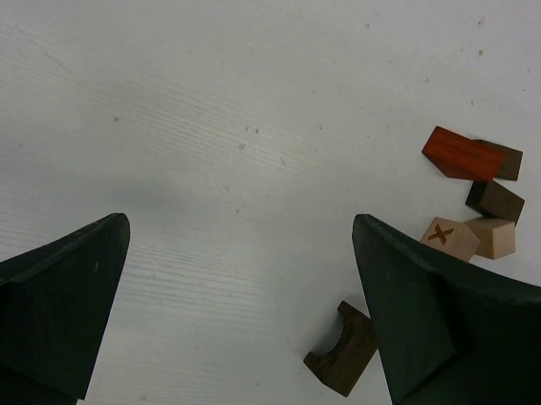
Going to the red block at pixel (x=460, y=157) and then back again, does the gripper move leftward first, in the camera's view?
No
To bring the red block at pixel (x=460, y=157) and the gripper together by moving only the gripper, which way should it go in the camera view: left or right?
Right
If the gripper visits the tan cube at pixel (x=449, y=237) and then comes home, is the homeward part of the trip rightward as seen from the wrist camera?
No
